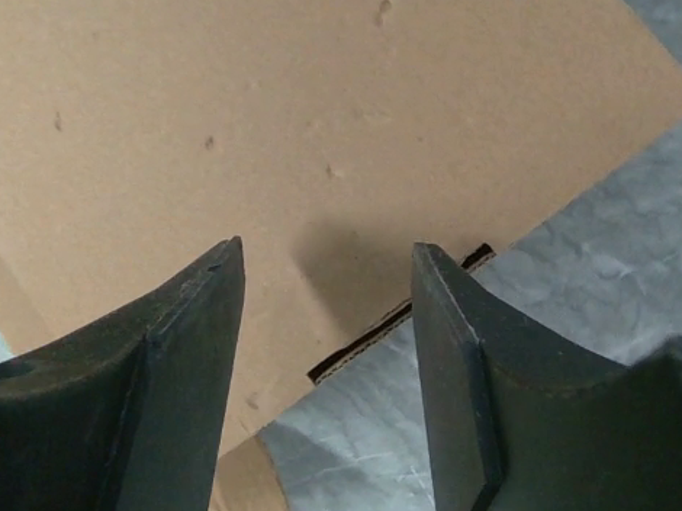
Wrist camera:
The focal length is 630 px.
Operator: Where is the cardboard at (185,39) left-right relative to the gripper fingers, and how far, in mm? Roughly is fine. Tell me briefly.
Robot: About 41 mm to the left, I think.
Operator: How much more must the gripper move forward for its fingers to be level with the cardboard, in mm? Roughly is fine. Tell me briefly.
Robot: 60 mm more.
